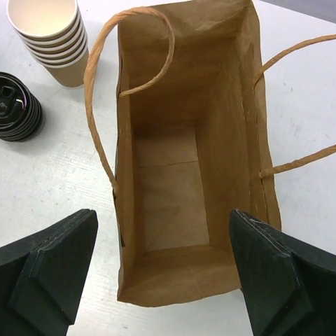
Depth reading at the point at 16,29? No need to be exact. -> 33 cm.
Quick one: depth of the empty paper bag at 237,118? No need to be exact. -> 27 cm.
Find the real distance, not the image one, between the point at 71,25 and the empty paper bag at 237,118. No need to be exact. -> 24 cm.
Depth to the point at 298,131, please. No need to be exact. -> 49 cm.
